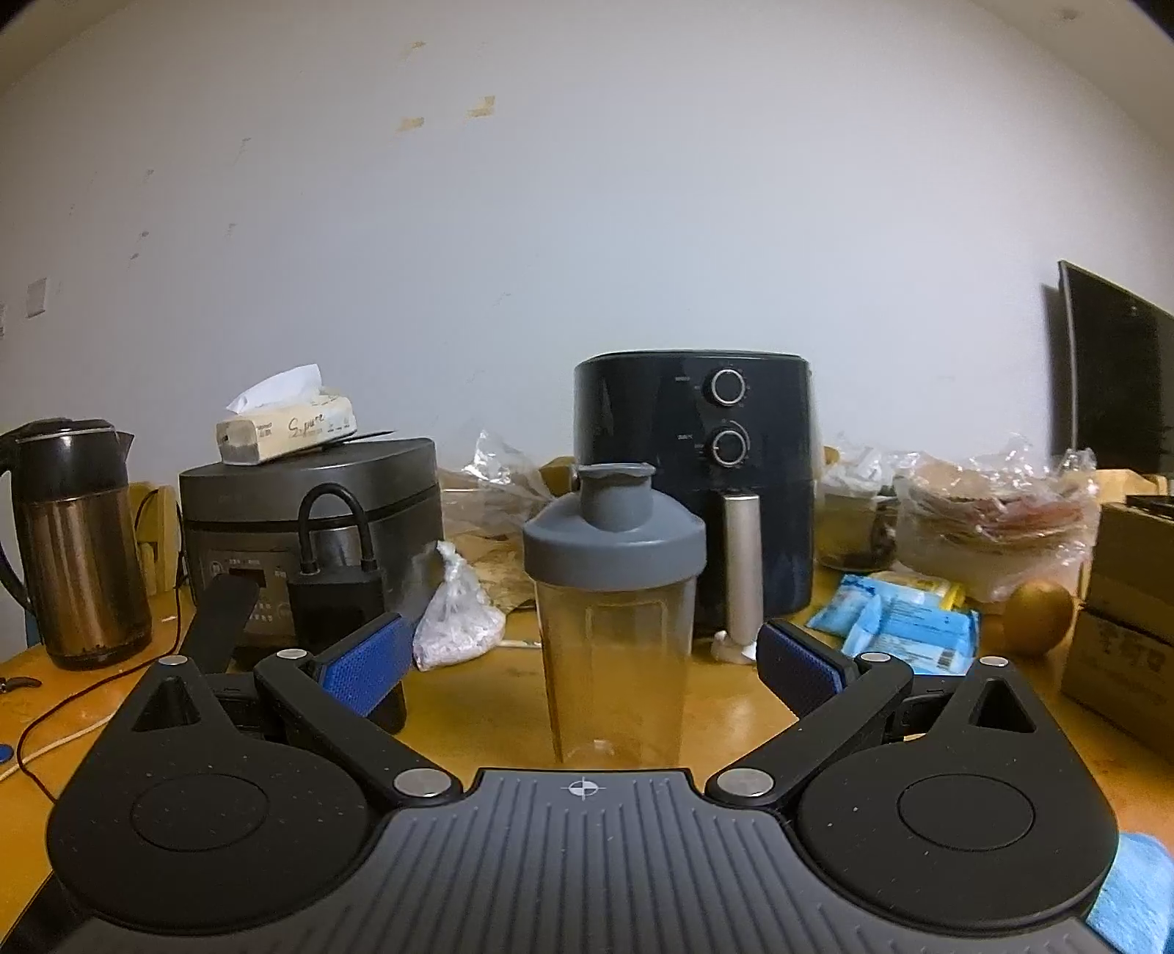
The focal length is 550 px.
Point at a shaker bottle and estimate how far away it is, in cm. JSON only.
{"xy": [613, 555], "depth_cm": 23.6}
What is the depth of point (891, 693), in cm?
7.9
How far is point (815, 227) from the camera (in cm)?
90.3
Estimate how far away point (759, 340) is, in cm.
93.1
